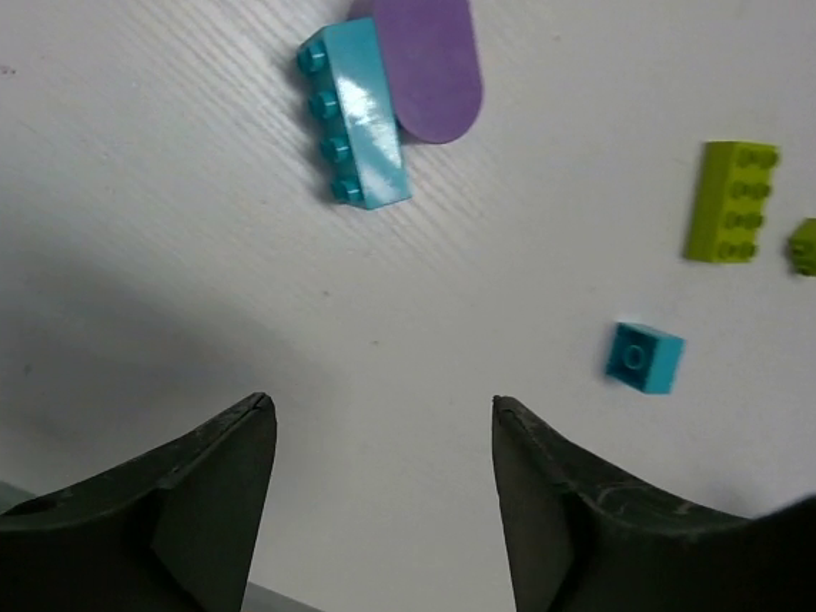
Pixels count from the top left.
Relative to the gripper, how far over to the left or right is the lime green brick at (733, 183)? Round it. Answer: 18 cm right
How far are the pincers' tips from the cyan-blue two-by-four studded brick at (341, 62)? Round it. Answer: 12 cm
